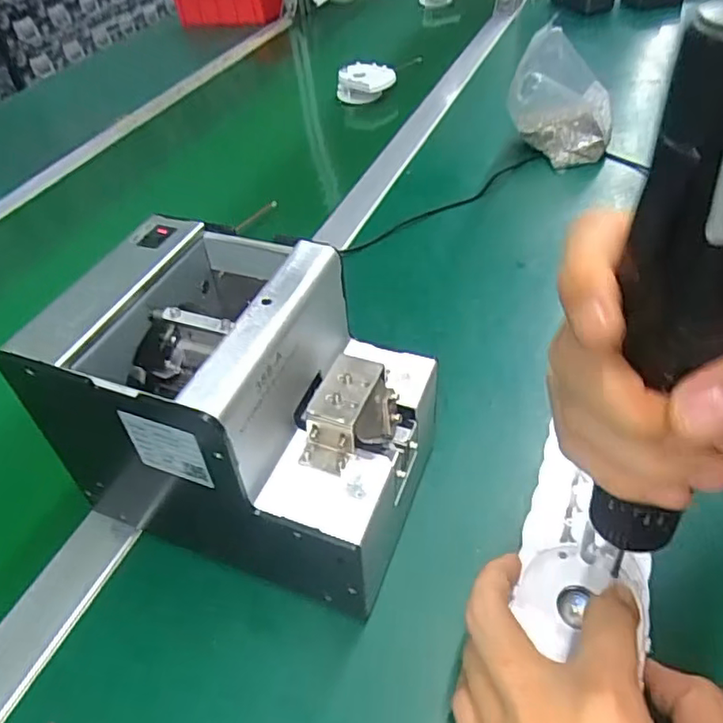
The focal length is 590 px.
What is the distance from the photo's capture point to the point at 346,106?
0.886 m

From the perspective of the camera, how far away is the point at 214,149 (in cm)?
114.0

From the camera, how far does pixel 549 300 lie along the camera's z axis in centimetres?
49.6

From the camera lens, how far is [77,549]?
352 millimetres

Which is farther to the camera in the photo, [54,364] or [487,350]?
[487,350]

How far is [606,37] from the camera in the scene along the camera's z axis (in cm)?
100.5

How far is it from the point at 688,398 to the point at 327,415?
0.158m

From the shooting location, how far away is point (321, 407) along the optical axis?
0.288 metres

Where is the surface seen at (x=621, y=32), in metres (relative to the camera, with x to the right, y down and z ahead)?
(0.441, -0.560, 1.008)

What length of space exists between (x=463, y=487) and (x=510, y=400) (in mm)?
85

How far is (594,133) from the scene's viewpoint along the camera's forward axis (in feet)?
2.101

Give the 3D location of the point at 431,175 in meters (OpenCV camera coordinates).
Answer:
(0.079, -0.212, 0.669)

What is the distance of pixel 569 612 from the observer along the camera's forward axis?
28.6 centimetres

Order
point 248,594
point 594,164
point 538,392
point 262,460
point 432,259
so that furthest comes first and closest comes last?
point 594,164 → point 432,259 → point 538,392 → point 248,594 → point 262,460

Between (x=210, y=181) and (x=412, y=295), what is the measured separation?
834mm

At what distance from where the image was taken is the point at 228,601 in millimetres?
325

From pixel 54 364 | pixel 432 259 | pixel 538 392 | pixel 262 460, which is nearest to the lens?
pixel 54 364

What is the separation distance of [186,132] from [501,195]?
68.6 cm

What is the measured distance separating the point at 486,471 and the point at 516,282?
8.23 inches

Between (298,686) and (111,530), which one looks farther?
(111,530)

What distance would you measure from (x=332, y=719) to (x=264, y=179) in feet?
3.819

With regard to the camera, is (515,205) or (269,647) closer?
(269,647)

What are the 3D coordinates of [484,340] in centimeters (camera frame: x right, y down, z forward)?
(9.6, -1.7, 46.9)
